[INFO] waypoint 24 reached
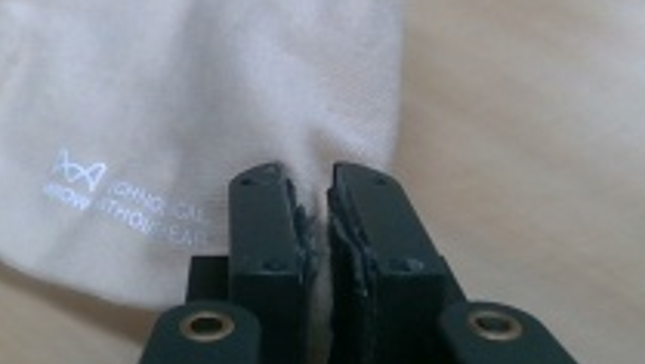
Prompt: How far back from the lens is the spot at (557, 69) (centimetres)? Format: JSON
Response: {"estimate_cm": 15.5}

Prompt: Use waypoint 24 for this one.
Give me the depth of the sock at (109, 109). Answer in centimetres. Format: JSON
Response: {"estimate_cm": 12.3}

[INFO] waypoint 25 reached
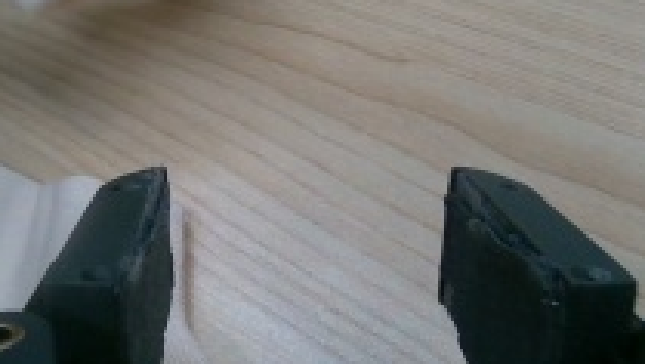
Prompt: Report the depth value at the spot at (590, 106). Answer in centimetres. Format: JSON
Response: {"estimate_cm": 17.7}

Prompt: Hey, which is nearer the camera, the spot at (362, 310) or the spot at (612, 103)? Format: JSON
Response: {"estimate": "spot at (362, 310)"}

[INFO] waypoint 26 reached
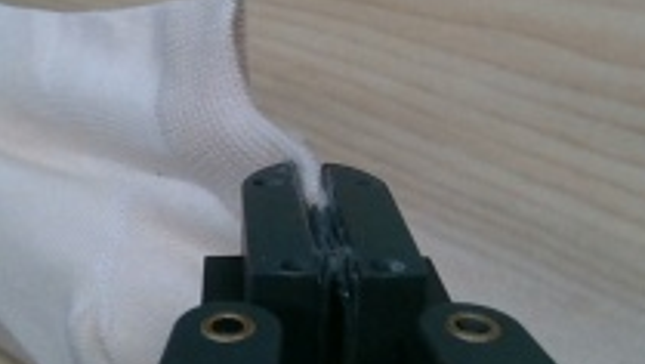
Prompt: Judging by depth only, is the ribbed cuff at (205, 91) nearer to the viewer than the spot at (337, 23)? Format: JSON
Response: {"estimate": true}

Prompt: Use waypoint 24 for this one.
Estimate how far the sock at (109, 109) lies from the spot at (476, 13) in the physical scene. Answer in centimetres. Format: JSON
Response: {"estimate_cm": 8.9}

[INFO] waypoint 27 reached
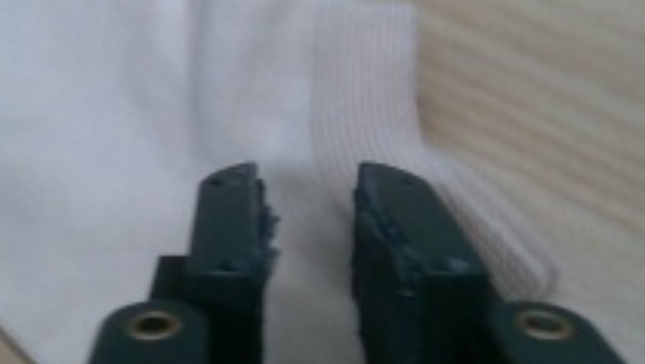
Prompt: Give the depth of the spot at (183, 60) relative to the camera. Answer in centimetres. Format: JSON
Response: {"estimate_cm": 12.7}

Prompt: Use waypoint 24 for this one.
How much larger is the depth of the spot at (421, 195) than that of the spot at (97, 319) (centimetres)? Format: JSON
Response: {"estimate_cm": 3.3}

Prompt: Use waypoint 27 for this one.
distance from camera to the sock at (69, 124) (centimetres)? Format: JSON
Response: {"estimate_cm": 13.1}

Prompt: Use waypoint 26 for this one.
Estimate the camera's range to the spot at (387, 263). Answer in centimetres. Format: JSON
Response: {"estimate_cm": 8.2}

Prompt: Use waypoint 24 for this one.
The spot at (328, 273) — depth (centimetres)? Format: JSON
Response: {"estimate_cm": 9.2}

